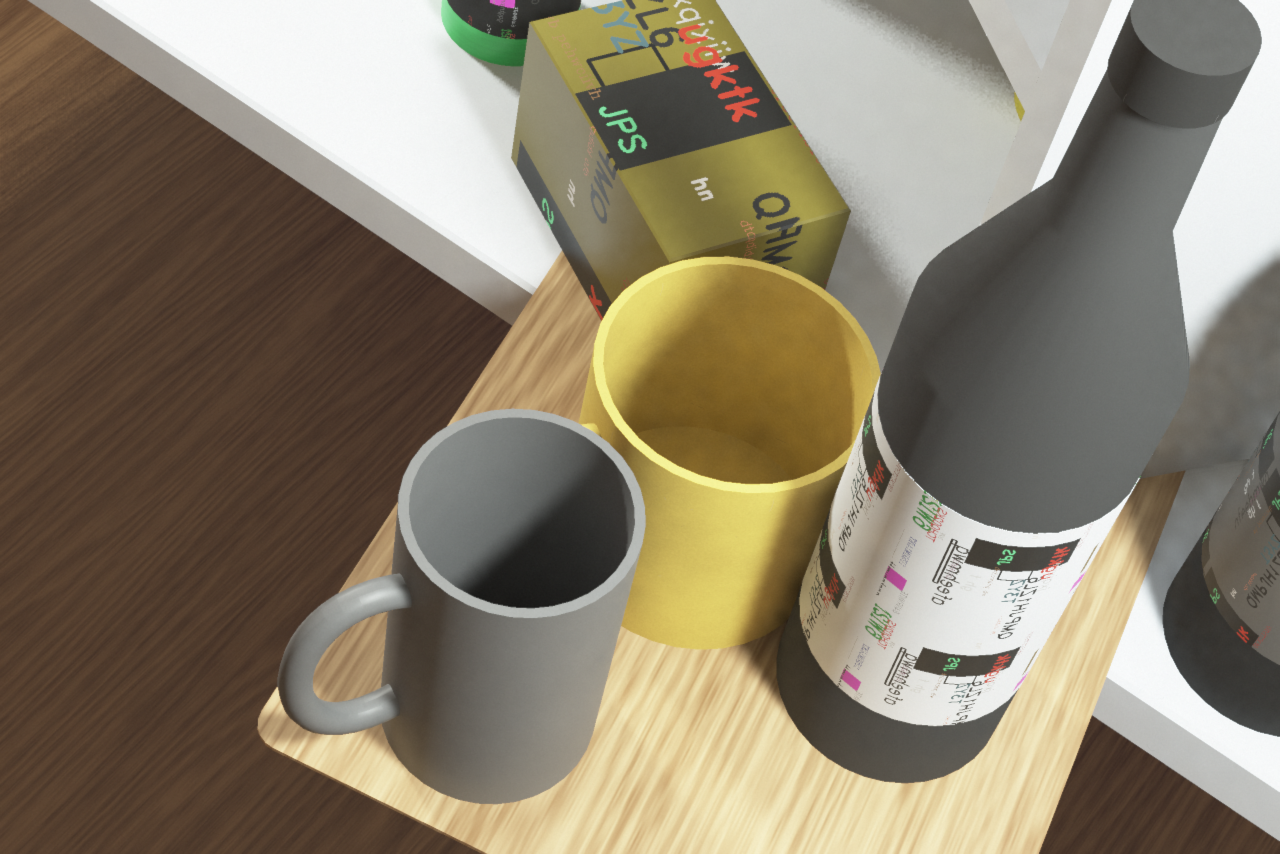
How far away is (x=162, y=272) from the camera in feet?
5.724

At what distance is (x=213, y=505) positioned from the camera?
1.631 meters

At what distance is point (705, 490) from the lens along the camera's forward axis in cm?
66.8

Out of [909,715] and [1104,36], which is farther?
[909,715]

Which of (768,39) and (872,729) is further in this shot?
(768,39)

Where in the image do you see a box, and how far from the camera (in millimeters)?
[665,148], 768 millimeters

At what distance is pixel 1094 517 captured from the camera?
605 millimetres

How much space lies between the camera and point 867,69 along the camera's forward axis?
0.884m

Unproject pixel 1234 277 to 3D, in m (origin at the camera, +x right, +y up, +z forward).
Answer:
(0.187, 0.047, 0.711)

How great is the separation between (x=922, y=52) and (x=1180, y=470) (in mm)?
200

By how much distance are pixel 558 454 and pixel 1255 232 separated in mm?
225

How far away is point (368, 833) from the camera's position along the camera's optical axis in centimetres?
150.2

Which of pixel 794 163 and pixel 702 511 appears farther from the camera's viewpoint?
pixel 794 163

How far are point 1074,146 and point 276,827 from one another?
1073 mm

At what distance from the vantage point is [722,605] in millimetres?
720

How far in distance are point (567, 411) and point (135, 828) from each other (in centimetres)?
80.2

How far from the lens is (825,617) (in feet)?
2.242

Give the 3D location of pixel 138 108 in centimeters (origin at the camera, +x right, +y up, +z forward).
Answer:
(-40.7, 25.8, 183.6)
